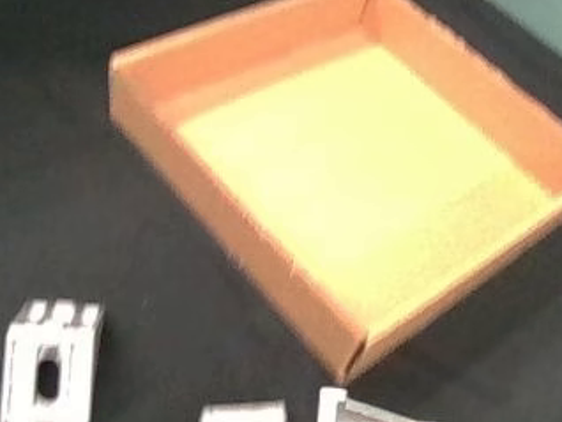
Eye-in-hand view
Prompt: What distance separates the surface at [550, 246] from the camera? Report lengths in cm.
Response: 40.1

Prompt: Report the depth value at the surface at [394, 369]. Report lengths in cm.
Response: 32.8

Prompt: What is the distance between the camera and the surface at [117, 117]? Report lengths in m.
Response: 0.388

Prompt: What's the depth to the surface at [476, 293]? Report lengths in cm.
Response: 36.8

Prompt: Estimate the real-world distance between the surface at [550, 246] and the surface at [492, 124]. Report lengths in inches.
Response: 3.5

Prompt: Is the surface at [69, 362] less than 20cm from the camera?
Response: No

